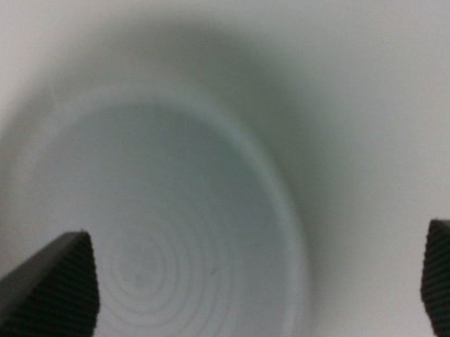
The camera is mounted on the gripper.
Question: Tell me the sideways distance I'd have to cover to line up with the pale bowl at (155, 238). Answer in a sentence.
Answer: The horizontal offset in the image from the tool tip to the pale bowl at (155, 238) is 4.7 centimetres left.

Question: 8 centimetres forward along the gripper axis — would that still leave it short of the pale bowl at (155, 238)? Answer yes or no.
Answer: yes

